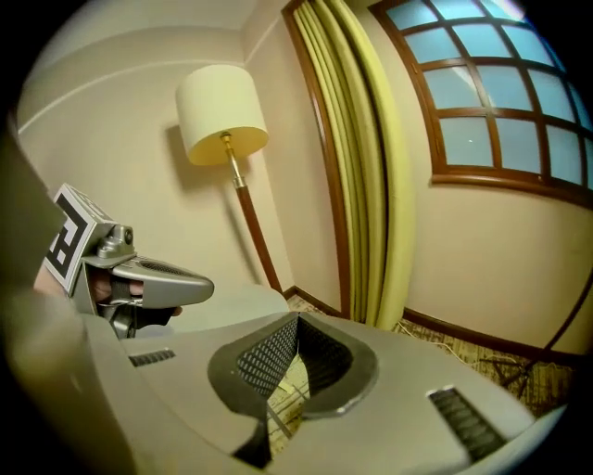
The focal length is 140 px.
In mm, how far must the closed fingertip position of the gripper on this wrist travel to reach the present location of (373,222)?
559

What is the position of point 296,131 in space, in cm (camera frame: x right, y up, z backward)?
(-0.4, 59.5, -64.8)

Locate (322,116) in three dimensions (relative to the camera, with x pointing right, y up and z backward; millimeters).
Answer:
(113, 557, -501)

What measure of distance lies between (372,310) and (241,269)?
925 mm

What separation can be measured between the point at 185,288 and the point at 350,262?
0.756 metres

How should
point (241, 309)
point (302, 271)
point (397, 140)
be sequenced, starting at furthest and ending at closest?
point (302, 271) > point (241, 309) > point (397, 140)

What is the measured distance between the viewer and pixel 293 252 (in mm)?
1162

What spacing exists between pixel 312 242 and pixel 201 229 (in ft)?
2.406

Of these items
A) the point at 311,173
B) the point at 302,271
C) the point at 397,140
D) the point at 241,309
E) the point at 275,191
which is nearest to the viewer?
the point at 397,140

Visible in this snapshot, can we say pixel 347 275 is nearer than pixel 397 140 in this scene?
No

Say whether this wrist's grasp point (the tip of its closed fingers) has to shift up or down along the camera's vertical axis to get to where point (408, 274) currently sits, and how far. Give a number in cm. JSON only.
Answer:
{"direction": "down", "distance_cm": 12.8}

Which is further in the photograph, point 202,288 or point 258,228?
point 258,228

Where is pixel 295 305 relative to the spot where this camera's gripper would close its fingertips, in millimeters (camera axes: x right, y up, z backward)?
(-17, -549, -1112)

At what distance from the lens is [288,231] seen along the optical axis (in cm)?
109.3

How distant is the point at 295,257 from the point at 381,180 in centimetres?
86.7

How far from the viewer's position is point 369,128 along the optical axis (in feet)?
1.325

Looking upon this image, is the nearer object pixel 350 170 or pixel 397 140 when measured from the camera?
pixel 397 140

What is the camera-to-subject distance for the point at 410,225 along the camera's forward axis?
0.520 meters

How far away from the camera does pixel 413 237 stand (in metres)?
0.568

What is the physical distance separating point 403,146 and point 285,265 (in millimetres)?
1170

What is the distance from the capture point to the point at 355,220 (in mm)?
660

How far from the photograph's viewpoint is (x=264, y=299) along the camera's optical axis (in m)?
0.554

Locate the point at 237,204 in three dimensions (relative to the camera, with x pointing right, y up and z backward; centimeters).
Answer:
(-42.2, 25.2, -92.1)

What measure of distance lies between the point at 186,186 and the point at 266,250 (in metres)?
0.646

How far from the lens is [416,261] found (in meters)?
0.662

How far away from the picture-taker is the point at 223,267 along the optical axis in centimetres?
92.2

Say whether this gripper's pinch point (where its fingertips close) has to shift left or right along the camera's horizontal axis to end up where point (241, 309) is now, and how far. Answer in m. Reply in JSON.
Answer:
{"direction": "left", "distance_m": 0.220}
